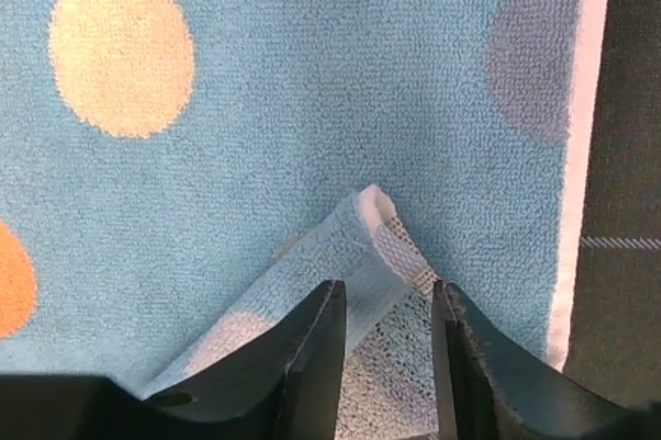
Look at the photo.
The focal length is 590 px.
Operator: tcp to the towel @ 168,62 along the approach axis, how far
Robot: Still 6.3 cm.
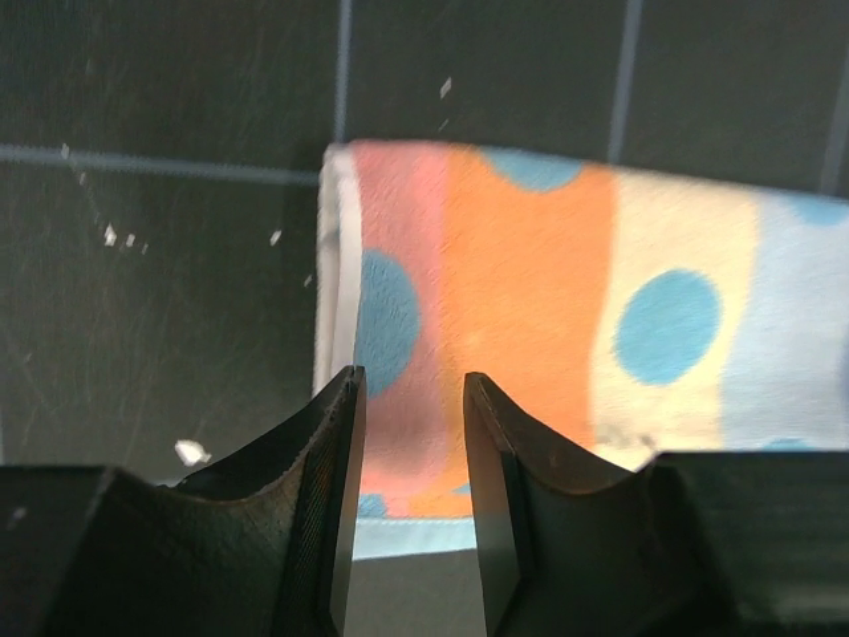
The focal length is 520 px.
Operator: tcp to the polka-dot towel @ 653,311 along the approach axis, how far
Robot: Still 4.3 cm.
